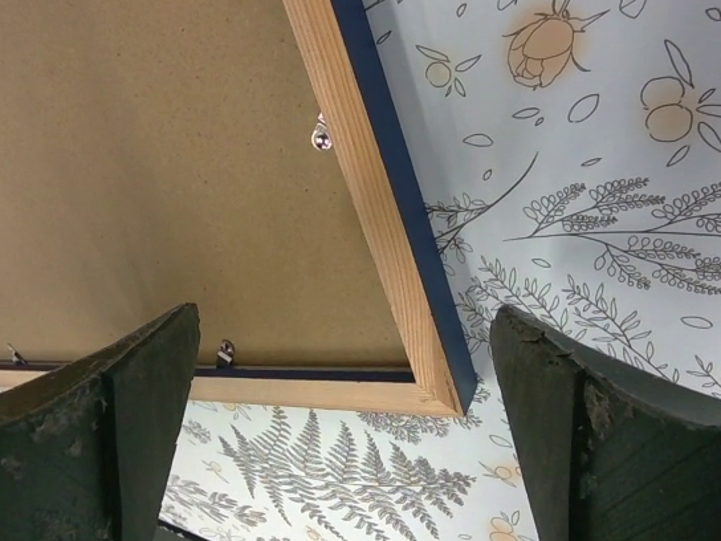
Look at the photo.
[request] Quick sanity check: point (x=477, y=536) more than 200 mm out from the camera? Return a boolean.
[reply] True
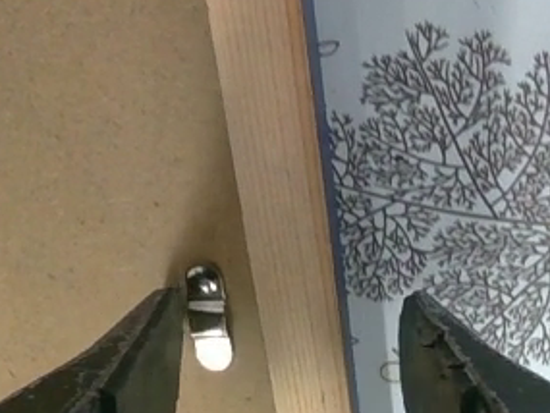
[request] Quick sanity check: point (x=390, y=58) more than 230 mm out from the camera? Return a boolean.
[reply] False
